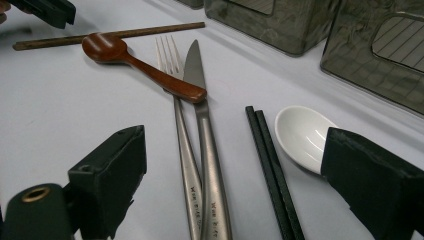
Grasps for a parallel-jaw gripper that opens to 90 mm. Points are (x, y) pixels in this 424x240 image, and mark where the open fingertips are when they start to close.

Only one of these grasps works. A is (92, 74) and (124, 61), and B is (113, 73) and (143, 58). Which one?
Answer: B

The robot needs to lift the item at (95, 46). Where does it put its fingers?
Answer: [[134, 83], [162, 66]]

